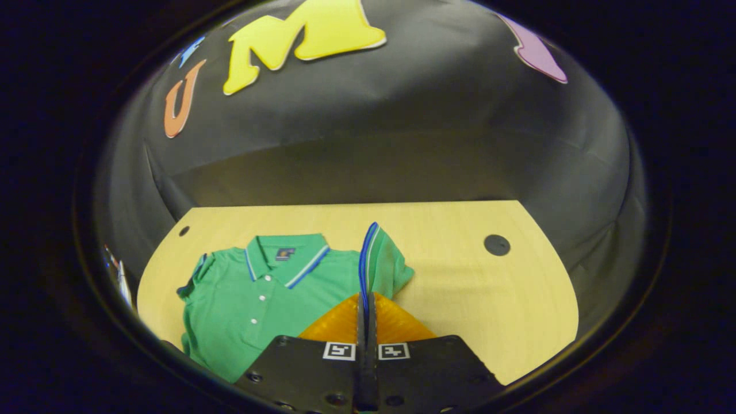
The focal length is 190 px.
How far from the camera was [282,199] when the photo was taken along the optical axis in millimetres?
417

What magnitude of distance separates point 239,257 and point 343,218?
0.240 metres

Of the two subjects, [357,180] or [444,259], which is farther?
[357,180]

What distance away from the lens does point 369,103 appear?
0.743 feet

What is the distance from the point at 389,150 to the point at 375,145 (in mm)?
25

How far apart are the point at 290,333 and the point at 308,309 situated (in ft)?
0.163

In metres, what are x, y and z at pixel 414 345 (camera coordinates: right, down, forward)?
(0.021, 0.067, 0.059)

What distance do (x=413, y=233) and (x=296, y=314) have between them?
0.803 ft

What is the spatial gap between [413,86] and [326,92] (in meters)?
0.128

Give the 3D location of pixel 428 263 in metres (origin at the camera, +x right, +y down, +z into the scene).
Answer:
(0.093, 0.090, 0.264)

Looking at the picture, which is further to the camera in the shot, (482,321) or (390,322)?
(482,321)

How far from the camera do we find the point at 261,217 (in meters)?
0.406

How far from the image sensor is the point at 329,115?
245 mm

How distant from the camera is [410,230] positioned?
329mm

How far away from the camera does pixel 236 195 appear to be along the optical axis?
41.7 cm

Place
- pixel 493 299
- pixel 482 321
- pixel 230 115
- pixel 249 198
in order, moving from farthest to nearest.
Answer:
pixel 249 198
pixel 230 115
pixel 493 299
pixel 482 321

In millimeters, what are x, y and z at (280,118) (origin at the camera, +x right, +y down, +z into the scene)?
(-152, -183, 251)

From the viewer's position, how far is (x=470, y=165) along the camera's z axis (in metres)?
0.295

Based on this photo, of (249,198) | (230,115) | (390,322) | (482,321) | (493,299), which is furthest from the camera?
(249,198)

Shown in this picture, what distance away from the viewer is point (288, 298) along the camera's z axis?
0.718ft

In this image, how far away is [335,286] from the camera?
23.9cm

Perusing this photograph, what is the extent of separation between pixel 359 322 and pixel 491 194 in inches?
15.80

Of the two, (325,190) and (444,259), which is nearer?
(444,259)
